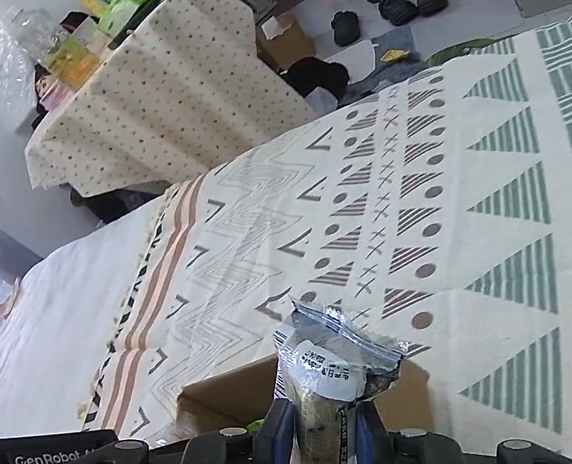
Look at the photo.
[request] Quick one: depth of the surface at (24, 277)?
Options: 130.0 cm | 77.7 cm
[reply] 130.0 cm
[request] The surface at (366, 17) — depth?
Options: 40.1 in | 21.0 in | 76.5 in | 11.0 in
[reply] 76.5 in
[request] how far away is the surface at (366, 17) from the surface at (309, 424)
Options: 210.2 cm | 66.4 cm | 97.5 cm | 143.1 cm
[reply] 210.2 cm
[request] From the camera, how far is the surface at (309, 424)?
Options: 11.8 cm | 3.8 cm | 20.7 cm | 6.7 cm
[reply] 11.8 cm
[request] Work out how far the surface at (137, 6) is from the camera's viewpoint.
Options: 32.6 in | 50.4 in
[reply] 32.6 in
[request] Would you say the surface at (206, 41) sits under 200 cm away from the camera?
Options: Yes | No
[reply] Yes
